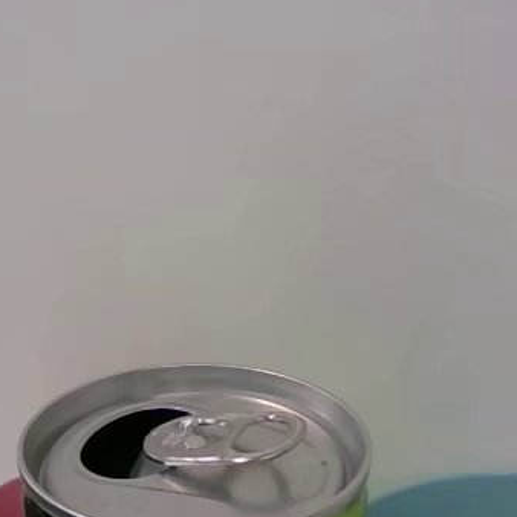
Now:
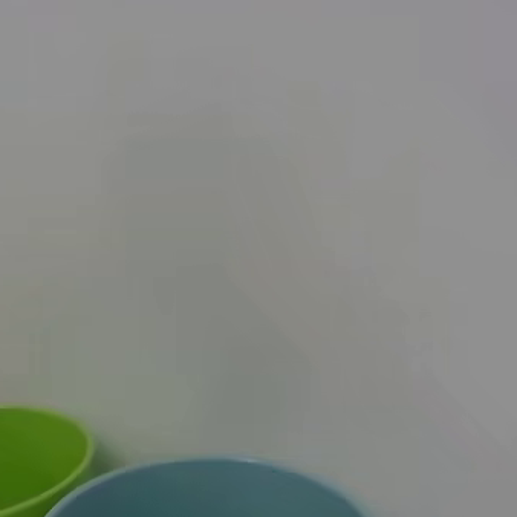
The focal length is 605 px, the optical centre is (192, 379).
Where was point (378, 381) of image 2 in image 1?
out of view
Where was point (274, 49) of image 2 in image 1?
[416, 87]
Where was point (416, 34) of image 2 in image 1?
out of view
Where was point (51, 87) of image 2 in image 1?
[195, 182]
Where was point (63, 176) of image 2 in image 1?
[221, 258]
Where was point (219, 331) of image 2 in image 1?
[412, 371]
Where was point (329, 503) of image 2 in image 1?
out of view
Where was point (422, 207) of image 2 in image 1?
out of view
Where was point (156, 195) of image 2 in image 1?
[319, 254]
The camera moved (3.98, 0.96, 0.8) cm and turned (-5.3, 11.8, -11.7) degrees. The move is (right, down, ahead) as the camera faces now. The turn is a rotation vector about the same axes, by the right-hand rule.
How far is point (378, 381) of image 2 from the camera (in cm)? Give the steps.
Match in image 1: out of view, so can't triangulate
Estimated depth ≈ 32.0 cm
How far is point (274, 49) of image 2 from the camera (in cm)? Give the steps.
Match in image 1: (416, 87)
Lens distortion: small
Without the rotation = (416, 87) rotated by (5.3, -11.8, 11.7) degrees = (348, 75)
Shift in x = 348 - 274 = 74 px
Pixels from centre = 348 - 192 = 156 px
Depth = (focal length × move right - pixels from centre × move ahead) / shift = (605 × 3.98 - 156 × 0.8) / 74 = (2407.9 - 124.8) / 74 = 2283.1 / 74 = 30.9 cm
